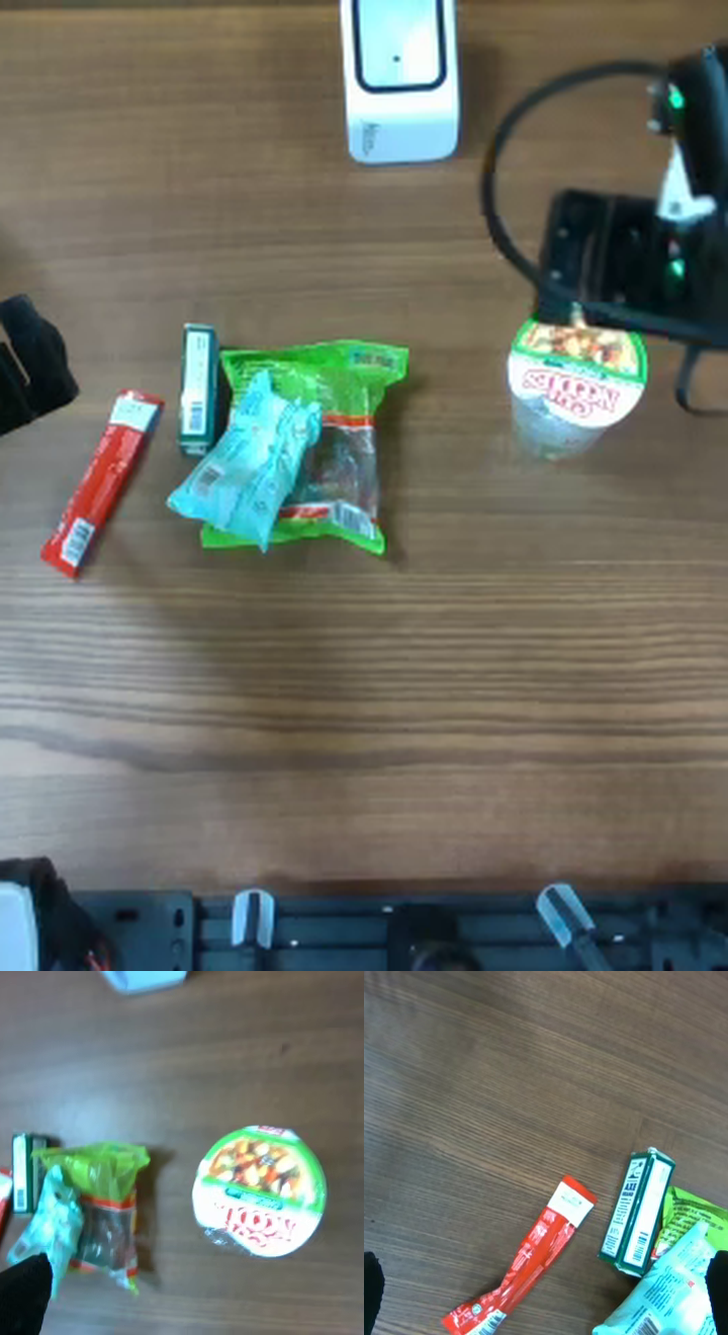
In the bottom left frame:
> Before grasping the noodle cup at <260, 1188>, does the gripper need to go left?
no
> Given the gripper's current pointing direction, how far ahead of the fingertips is the noodle cup at <260, 1188>? In m, please.
around 0.133 meters
